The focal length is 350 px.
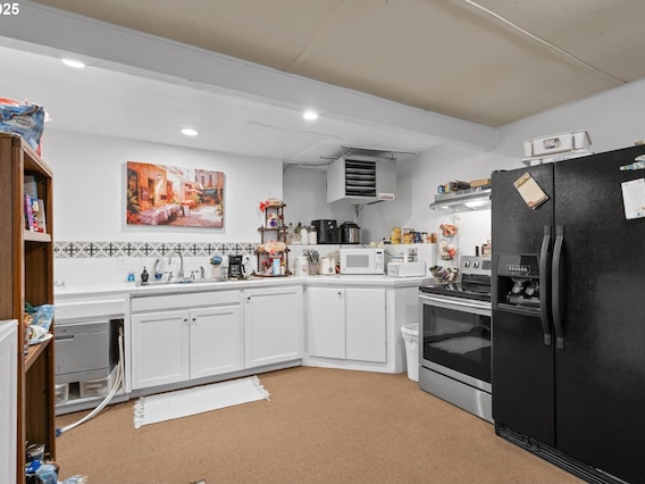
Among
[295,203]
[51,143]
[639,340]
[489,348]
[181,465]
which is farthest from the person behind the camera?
[295,203]

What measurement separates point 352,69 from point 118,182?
2589 millimetres

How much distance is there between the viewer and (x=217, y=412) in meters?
2.68

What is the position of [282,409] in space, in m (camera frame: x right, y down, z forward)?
(-0.31, 1.30, 2.70)

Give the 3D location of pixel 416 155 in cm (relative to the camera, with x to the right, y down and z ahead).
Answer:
(113, -105, 415)

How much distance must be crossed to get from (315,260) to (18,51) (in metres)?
3.00

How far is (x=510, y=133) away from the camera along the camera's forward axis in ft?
10.5

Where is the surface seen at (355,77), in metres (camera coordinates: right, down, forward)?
(0.23, -1.12, 2.37)

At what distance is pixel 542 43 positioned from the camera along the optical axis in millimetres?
1941

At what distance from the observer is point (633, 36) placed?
187 centimetres

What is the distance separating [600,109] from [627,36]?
33.7 inches

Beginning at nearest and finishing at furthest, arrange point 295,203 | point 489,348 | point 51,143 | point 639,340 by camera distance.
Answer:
point 639,340, point 489,348, point 51,143, point 295,203

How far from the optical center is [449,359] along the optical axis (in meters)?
2.76

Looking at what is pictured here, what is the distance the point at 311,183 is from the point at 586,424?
3750 millimetres

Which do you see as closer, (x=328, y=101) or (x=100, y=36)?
(x=100, y=36)

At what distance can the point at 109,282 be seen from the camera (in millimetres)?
3458

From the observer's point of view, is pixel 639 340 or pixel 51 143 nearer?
pixel 639 340

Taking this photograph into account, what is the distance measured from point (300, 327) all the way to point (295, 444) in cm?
148

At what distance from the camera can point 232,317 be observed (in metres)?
3.30

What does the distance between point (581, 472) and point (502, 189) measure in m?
1.67

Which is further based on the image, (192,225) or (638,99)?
(192,225)

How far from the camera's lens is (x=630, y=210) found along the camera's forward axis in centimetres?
167

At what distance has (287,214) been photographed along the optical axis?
4.60 metres
